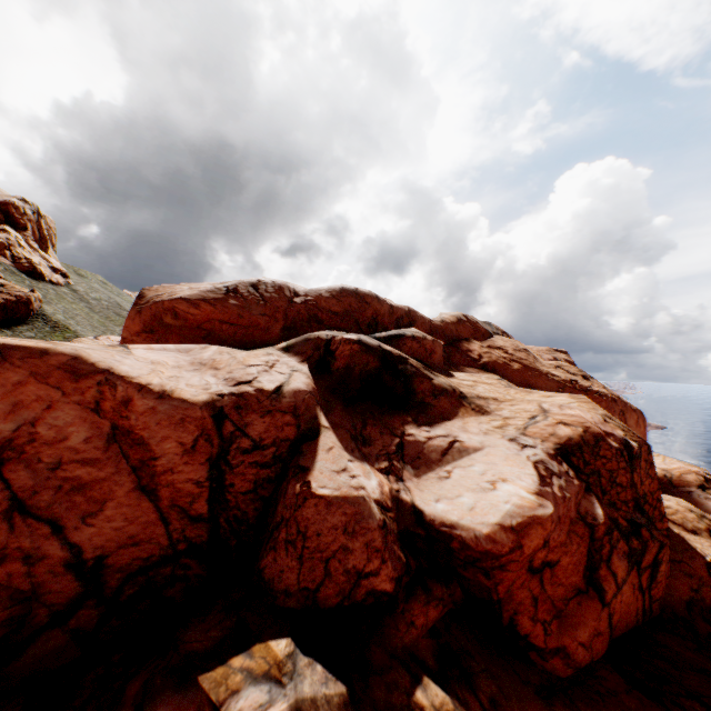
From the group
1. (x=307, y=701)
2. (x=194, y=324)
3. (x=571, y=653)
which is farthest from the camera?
(x=194, y=324)

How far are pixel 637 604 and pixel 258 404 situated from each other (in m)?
18.3

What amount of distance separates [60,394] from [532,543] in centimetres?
1776

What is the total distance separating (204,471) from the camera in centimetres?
1427

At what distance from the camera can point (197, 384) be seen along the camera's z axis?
15.7m

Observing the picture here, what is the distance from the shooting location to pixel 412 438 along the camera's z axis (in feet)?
57.1

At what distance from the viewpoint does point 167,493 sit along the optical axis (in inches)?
540

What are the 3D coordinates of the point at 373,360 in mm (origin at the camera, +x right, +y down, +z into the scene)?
(1059, 289, 20547)

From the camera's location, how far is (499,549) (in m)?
11.9

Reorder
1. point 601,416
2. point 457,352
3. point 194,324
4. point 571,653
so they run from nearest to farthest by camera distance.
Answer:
point 571,653 → point 601,416 → point 194,324 → point 457,352

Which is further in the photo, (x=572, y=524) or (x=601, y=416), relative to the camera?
(x=601, y=416)

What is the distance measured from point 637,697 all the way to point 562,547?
4.61 meters

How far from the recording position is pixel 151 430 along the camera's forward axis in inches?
530

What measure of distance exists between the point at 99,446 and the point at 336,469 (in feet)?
29.2

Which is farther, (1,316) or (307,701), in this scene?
(1,316)

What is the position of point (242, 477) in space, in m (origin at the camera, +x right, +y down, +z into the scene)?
(-4.64, 5.01, 14.63)

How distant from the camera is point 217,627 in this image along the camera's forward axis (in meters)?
11.2

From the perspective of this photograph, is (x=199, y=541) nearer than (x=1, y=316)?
Yes

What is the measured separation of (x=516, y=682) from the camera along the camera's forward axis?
1172 centimetres

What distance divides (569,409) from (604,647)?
1042cm

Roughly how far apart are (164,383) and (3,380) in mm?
5023

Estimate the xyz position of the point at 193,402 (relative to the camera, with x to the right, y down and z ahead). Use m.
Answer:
(-6.62, 1.93, 14.55)

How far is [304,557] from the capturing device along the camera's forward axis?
1234 cm
